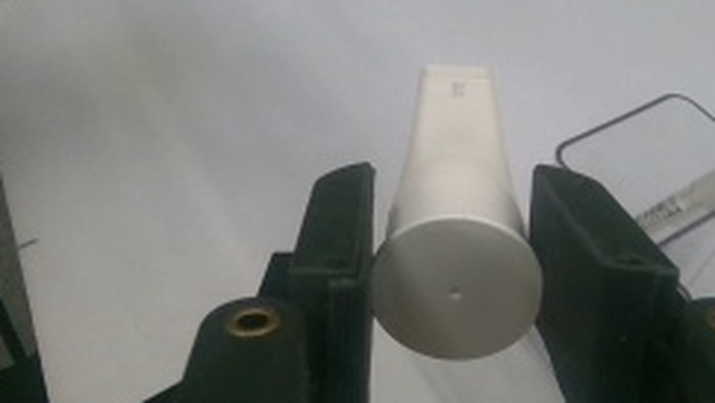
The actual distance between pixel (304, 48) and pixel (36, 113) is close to 15.4 cm.
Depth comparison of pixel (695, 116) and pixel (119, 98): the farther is pixel (119, 98).
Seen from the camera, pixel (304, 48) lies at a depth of 38.9 cm.
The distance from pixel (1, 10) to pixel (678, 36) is 43.4 cm.
